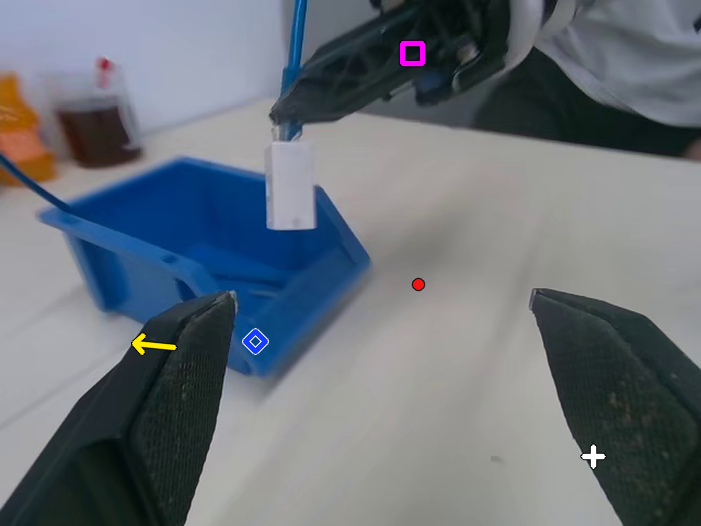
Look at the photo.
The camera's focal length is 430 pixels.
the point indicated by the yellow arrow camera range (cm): 7.3
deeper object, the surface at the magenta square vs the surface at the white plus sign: surface at the magenta square
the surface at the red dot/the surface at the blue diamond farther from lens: surface at the red dot
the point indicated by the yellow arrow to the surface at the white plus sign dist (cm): 8.4
